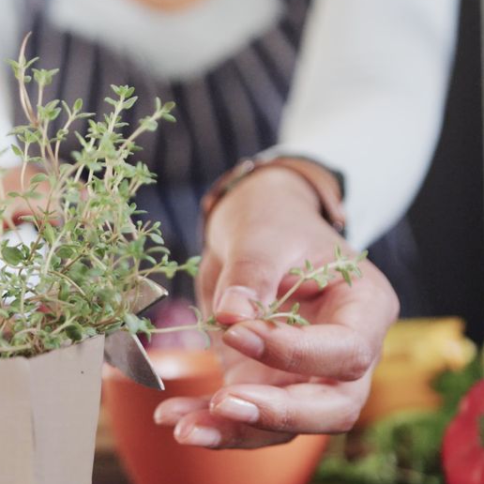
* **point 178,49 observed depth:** 0.778 m
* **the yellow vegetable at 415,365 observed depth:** 0.580 m
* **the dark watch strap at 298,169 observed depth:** 0.448 m
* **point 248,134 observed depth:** 0.807 m
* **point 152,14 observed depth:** 0.778 m
